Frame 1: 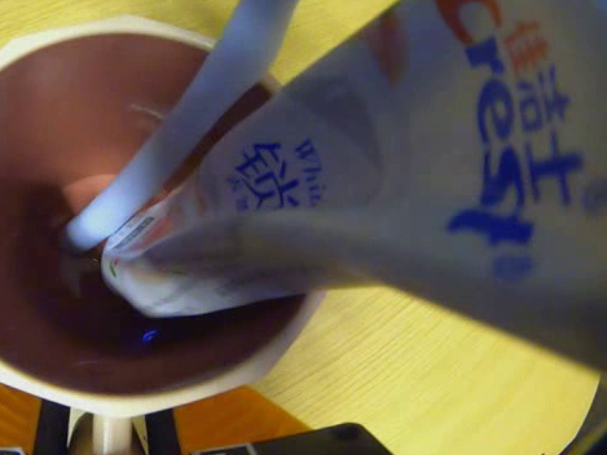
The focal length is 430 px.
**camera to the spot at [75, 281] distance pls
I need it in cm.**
12.4 centimeters

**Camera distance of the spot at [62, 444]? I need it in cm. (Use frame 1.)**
6.9 centimeters

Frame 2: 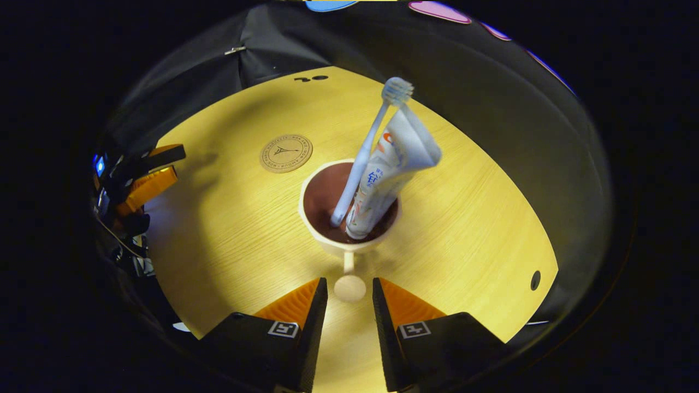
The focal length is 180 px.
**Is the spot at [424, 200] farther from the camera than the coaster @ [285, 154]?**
no

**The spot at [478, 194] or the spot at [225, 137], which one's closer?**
the spot at [478, 194]

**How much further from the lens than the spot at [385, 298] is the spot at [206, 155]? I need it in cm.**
17.7 centimeters

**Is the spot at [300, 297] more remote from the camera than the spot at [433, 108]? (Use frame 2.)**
no

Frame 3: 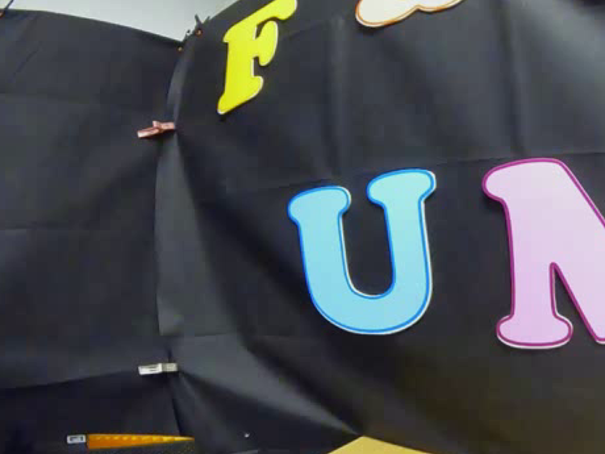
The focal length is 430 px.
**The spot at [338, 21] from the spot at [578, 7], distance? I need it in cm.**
47.2 centimeters

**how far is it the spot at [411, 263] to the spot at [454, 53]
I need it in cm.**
40.4 centimeters

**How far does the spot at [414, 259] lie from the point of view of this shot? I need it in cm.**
65.7 centimeters

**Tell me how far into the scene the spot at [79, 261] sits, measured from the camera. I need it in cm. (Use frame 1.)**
12.6 centimeters

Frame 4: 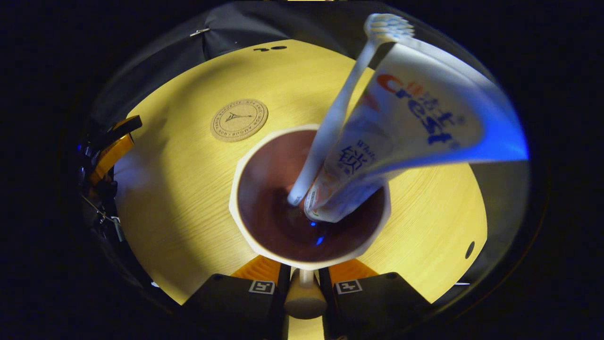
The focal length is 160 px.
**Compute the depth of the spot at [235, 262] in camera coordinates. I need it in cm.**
13.8 centimeters

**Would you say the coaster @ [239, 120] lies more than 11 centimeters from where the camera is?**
yes

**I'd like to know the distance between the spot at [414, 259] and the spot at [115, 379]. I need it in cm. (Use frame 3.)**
81.6 centimeters

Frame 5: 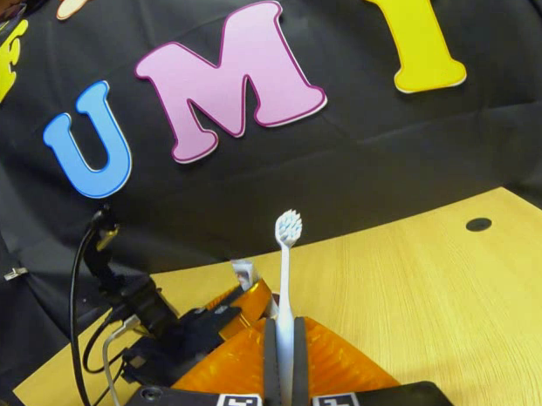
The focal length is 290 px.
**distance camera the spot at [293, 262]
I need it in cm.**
60.7 centimeters

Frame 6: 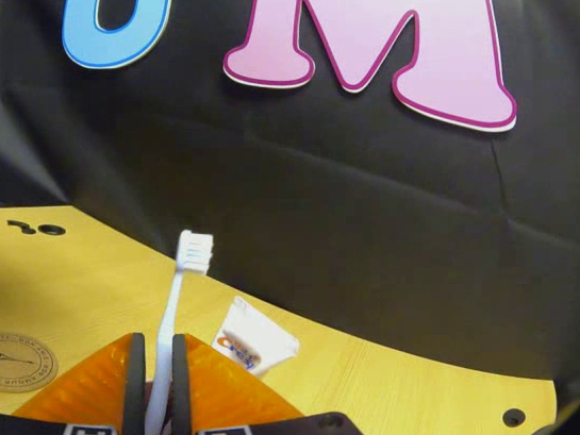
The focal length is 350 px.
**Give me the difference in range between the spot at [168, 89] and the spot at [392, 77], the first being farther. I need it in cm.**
9.5 centimeters

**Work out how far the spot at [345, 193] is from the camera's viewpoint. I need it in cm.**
39.8 centimeters

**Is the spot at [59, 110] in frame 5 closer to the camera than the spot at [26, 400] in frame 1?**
no

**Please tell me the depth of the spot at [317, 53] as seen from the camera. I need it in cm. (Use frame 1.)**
22.6 centimeters

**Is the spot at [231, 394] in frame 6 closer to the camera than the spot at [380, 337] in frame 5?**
yes

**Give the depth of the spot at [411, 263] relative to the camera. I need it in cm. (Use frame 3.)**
66.3 centimeters

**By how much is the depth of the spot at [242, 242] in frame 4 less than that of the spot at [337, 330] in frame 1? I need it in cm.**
4.6 centimeters

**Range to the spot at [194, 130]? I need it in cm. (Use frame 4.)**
20.7 centimeters

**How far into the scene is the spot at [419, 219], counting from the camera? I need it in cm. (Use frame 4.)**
15.3 centimeters

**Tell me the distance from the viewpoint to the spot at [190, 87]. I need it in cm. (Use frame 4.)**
26.5 centimeters

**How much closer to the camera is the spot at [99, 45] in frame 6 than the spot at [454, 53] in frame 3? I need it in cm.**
16.4 centimeters

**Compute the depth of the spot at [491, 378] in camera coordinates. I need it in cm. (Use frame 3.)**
57.6 centimeters

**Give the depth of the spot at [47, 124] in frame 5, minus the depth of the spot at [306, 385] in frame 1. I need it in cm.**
42.2 centimeters

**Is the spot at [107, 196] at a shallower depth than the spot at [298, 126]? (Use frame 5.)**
no

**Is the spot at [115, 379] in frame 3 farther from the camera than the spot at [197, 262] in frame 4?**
yes

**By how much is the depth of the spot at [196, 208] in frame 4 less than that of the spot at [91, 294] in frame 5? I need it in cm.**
67.1 centimeters

